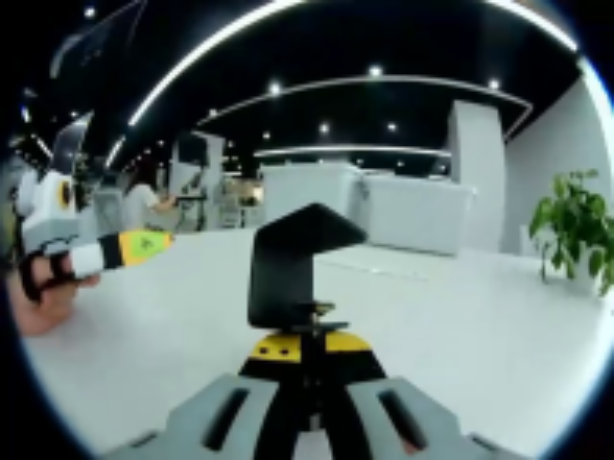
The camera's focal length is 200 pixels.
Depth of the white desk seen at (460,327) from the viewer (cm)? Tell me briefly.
Looks like 17.5 centimetres.

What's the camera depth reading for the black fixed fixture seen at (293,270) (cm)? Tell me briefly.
Somewhere near 12.8 centimetres.

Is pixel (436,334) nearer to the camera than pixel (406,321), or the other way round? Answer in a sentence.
The closer one is pixel (436,334).

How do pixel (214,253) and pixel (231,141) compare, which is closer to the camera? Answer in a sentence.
The nearer one is pixel (214,253).

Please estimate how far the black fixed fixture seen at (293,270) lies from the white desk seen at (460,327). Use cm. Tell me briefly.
Estimated: 21.2 centimetres.

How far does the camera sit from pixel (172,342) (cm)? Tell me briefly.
12.3 centimetres.

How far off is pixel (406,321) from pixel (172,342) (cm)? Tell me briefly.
Close to 24.6 centimetres.

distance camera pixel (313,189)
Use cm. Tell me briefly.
Maybe 73.9 centimetres.

